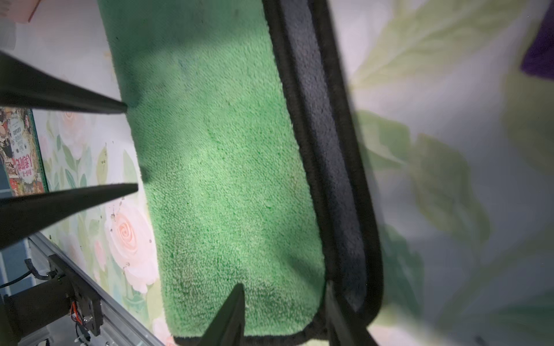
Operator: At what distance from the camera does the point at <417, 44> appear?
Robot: 8 centimeters.
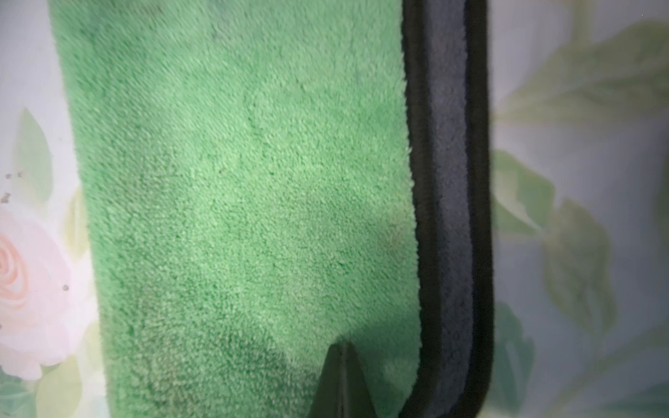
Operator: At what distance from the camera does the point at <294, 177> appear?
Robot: 9 centimeters.
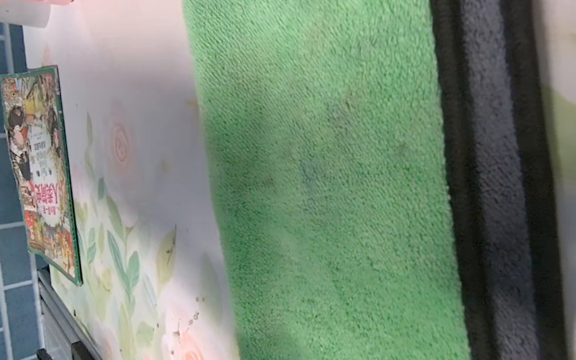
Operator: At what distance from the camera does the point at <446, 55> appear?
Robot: 12 centimeters.
